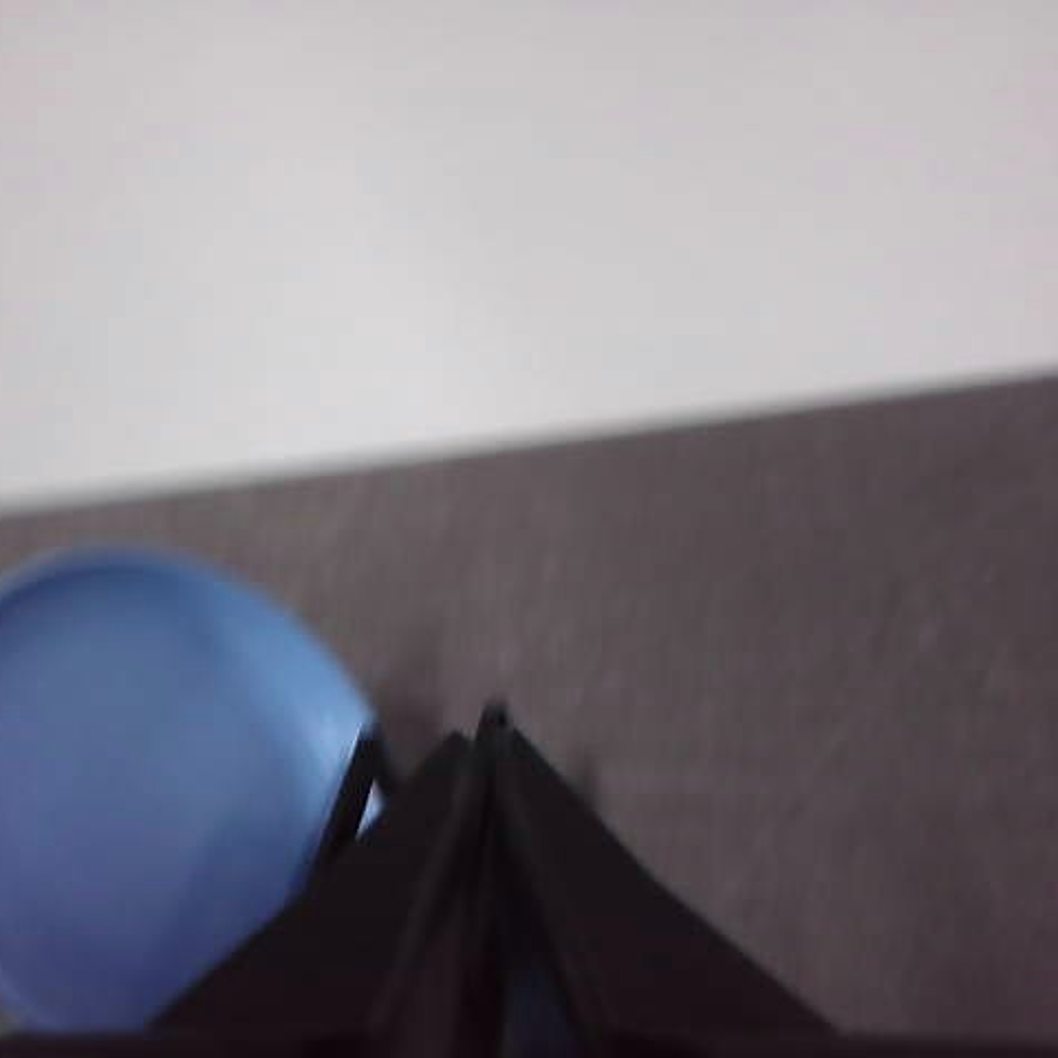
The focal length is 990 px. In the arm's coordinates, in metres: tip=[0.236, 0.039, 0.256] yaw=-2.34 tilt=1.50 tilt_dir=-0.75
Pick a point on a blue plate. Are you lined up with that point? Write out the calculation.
Blue plate: at (133, 781)
Spot straight below the gripper: below the image
Offset right in the image ≈ -0.156 m
Offset up in the image ≈ 0.183 m
Image right, in the arm's axes = (cos(yaw), sin(yaw)) = (cos(-2.34), sin(-2.34)) = (-0.696, -0.718)
Image up, in the arm's axes = (-sin(yaw), cos(yaw)) = (0.718, -0.696)
Move = offset right × image right + offset up × image up = -0.156 × (-0.696, -0.718) + 0.183 × (0.718, -0.696) = (0.240, -0.015) m
Target = tip + move = (0.236, 0.039) + (0.240, -0.015) = (0.476, 0.024) m
Length of the move = √(0.240² + (-0.015)²) = 0.240 m
Lined up (within 0.02 m)? 0.240 ≥ 0.02, so no
